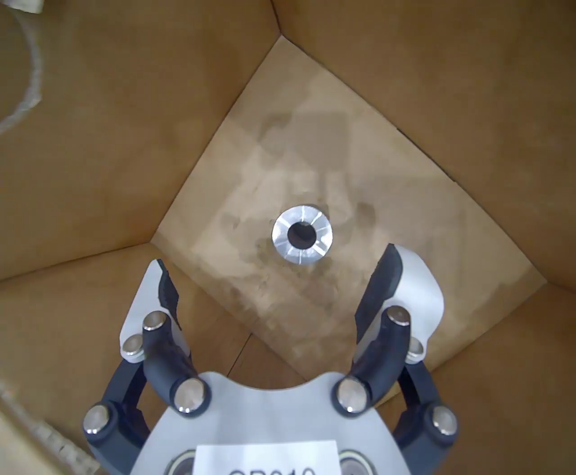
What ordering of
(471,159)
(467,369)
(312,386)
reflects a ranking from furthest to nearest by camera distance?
(467,369)
(471,159)
(312,386)

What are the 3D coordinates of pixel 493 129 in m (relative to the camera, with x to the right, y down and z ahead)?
(0.095, -0.048, 0.092)

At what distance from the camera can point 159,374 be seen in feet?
0.21

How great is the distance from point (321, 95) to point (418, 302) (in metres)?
0.15

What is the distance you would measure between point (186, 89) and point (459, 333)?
0.28 meters

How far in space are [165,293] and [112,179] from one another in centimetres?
8.9

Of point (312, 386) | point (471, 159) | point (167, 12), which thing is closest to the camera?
point (312, 386)

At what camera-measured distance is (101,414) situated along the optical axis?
0.06m

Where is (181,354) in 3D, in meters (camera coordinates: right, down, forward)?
(-0.035, 0.040, 0.073)

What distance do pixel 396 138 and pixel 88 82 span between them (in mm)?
182

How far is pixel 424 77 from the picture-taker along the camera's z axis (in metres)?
0.10

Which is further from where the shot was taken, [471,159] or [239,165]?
[239,165]

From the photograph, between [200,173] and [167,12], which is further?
[200,173]

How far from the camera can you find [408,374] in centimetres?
7.7

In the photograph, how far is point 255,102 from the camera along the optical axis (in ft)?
0.57

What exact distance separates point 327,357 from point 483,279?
0.15m

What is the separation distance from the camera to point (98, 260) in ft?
0.55

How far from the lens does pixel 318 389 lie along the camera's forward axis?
61mm

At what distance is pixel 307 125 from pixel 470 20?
116 millimetres

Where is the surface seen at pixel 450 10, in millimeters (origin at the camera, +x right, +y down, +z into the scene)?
(55, -74, 63)

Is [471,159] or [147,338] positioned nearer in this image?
[147,338]

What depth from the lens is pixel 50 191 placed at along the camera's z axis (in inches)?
4.10

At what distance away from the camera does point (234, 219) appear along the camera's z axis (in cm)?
19.7
